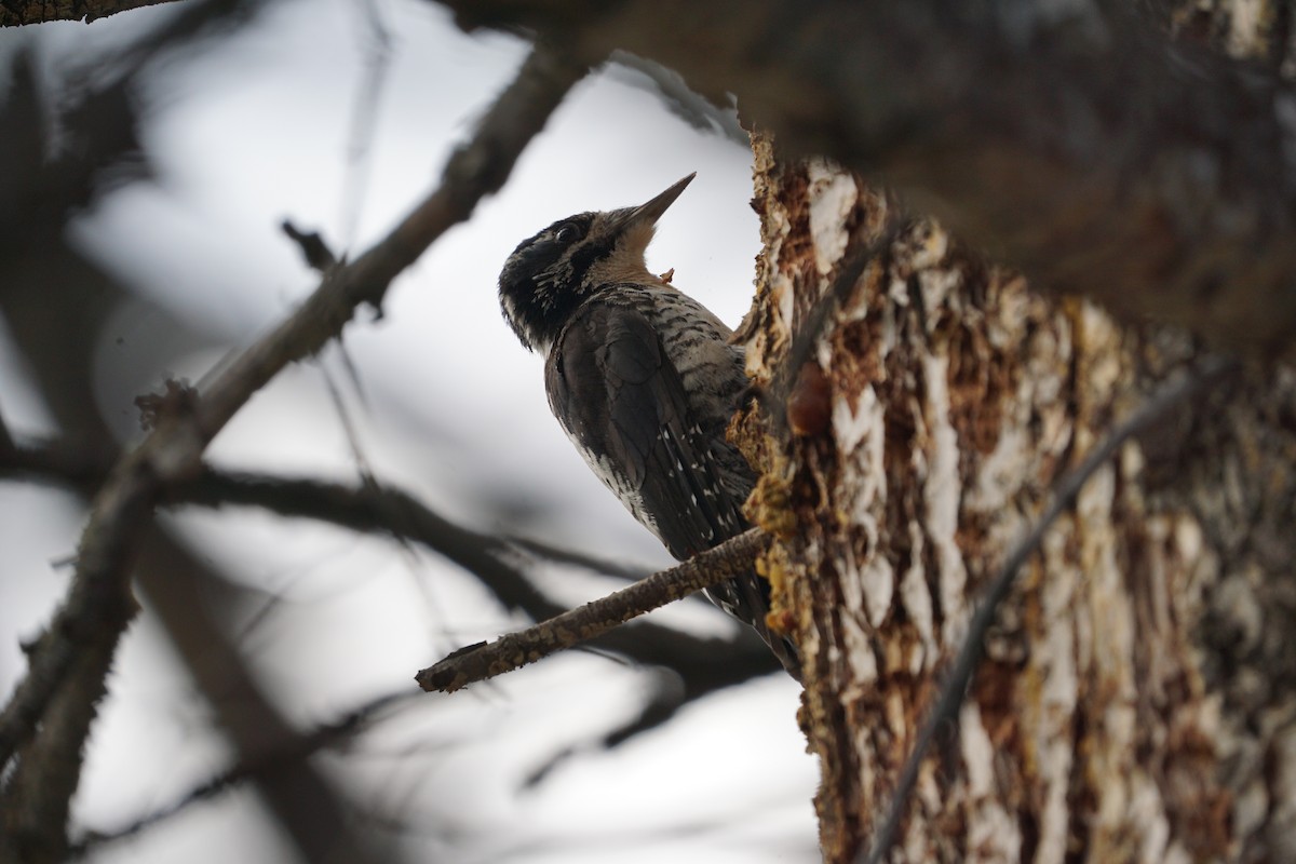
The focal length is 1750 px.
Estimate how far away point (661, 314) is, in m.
0.88
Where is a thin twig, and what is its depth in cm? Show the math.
Position in the image: (591, 617)
Opposite edges: (422, 687), (767, 541)
Size in the image = √((767 - 422)² + (687 - 541)²) = 375 px
Real size ≈ 13.0 cm
Depth = focal length · real size / size in the image = 1750 · 13.0 / 375 = 60.7 cm
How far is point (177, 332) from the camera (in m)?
0.88
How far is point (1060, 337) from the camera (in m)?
0.49
